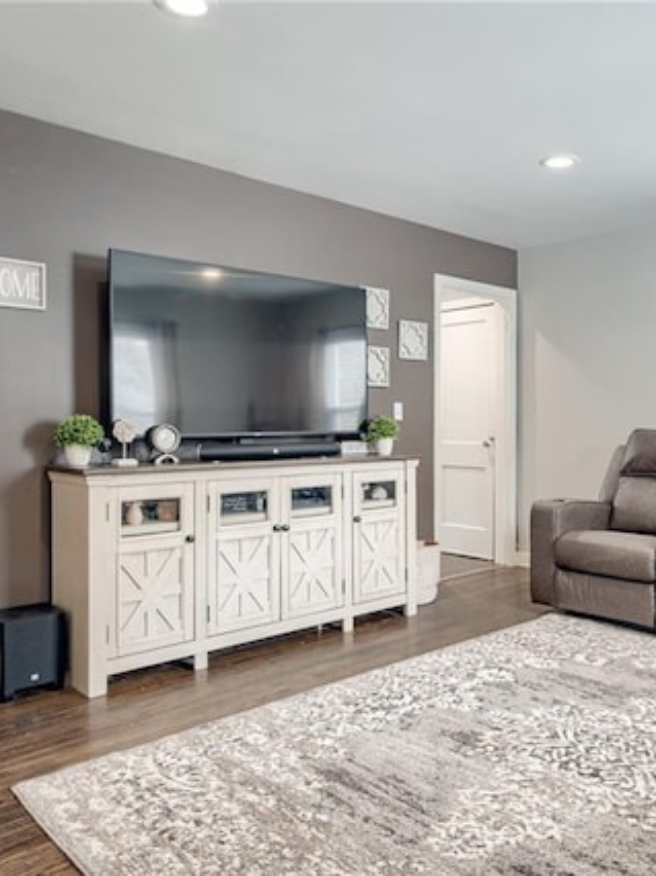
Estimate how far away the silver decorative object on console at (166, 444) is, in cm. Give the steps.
Endpoints: (164, 424), (164, 464)
Actual span: about 18.9 cm
Span in pixels = 464 - 424 = 40 px
Focal length: about 740 px
Depth = focal length * actual span / span in pixels = 740 * 18.9 / 40 = 349.6 cm
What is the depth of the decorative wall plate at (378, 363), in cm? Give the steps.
Endpoints: (378, 345), (378, 388)
Actual span: about 27.1 cm
Span in pixels = 388 - 345 = 43 px
Depth = focal length * actual span / span in pixels = 740 * 27.1 / 43 = 466.4 cm
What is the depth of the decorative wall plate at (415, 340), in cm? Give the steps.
Endpoints: (413, 320), (413, 361)
Actual span: about 27.6 cm
Span in pixels = 361 - 320 = 41 px
Depth = focal length * actual span / span in pixels = 740 * 27.6 / 41 = 498.1 cm
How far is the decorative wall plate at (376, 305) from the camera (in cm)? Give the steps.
Endpoints: (377, 287), (377, 330)
Actual span: about 27.3 cm
Span in pixels = 330 - 287 = 43 px
Depth = focal length * actual span / span in pixels = 740 * 27.3 / 43 = 469.8 cm
